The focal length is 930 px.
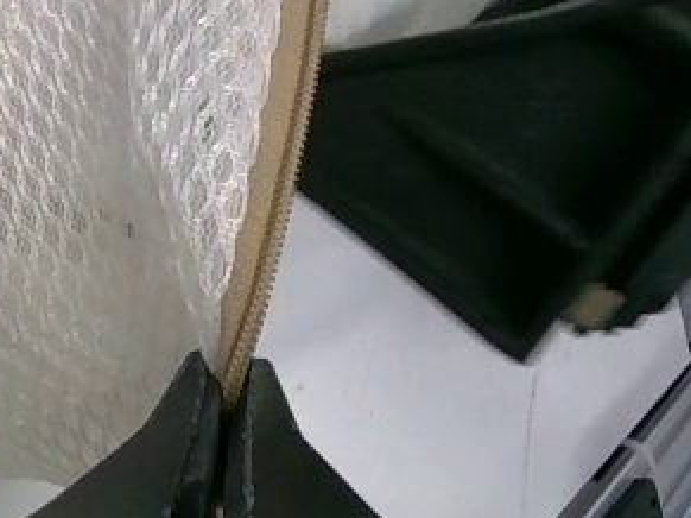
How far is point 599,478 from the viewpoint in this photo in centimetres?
55.4

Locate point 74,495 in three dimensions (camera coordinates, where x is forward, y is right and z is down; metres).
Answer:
(0.087, -0.026, 0.023)

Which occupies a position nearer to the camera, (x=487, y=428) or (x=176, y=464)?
(x=176, y=464)

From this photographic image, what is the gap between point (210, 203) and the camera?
0.131m

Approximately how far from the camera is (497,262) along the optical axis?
181mm

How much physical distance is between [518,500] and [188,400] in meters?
0.381

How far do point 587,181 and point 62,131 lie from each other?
0.094 metres

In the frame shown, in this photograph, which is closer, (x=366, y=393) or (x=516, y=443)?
(x=366, y=393)

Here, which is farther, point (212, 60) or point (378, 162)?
point (378, 162)

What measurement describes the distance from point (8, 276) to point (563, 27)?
106 millimetres

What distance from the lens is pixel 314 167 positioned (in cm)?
18.3

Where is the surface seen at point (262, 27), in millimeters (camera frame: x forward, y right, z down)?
(134, -12, -33)

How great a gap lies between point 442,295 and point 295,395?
18.0 cm

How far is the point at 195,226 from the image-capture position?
132 mm

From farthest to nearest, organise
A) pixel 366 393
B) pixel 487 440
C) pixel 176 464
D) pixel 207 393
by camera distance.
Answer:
pixel 487 440 > pixel 366 393 > pixel 207 393 > pixel 176 464

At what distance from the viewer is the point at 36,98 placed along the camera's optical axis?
0.493 ft

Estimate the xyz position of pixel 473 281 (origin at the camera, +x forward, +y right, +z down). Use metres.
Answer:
(0.182, 0.024, 0.004)

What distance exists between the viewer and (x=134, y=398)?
0.156m

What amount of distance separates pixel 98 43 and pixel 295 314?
0.218 meters

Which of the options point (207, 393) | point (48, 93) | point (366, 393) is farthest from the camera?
point (366, 393)

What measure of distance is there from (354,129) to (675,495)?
52.1 cm

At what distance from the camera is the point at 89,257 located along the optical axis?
0.152 m

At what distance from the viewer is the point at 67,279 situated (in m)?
0.154
